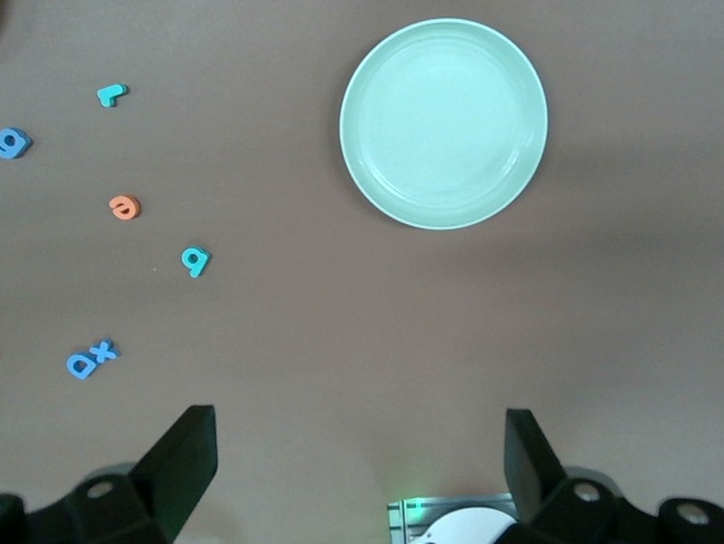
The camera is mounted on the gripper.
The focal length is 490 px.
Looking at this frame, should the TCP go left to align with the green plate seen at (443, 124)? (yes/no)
no

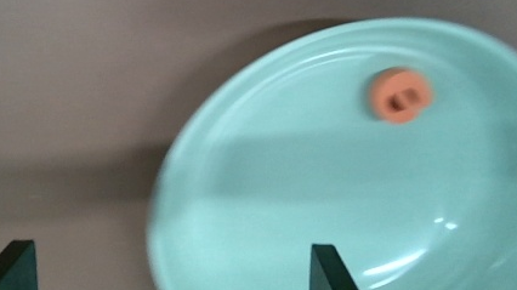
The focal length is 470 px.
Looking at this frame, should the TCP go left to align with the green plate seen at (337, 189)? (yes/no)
no

